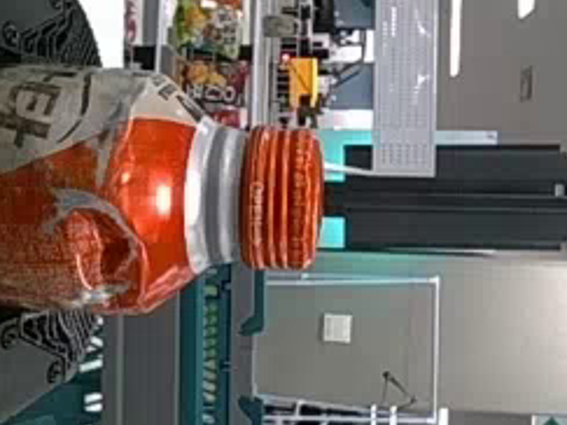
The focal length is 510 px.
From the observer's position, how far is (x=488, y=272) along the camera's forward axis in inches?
89.33

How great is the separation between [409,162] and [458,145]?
0.699 ft

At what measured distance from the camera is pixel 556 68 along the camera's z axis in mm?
3587

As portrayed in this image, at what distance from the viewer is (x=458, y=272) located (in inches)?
89.94

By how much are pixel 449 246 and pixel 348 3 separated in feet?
24.833

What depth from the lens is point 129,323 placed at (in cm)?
30.2

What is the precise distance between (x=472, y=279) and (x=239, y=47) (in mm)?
1448

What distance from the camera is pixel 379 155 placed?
1.573m

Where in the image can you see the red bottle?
(131, 180)

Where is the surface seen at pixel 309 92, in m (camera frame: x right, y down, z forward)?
(0.411, -1.916, 7.950)

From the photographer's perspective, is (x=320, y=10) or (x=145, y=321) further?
(x=320, y=10)

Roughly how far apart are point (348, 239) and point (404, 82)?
1.738ft

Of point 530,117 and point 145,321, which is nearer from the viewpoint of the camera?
point 145,321

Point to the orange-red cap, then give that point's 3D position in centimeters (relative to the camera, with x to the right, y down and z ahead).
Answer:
(281, 197), at (-0.1, -0.4, 12.7)

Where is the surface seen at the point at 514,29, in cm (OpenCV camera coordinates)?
(205.3, -162.9, 436.7)

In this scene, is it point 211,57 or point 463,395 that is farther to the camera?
point 463,395

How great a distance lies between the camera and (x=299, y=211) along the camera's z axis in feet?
0.417

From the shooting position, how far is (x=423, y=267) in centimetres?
230.2

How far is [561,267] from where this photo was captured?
2235 mm
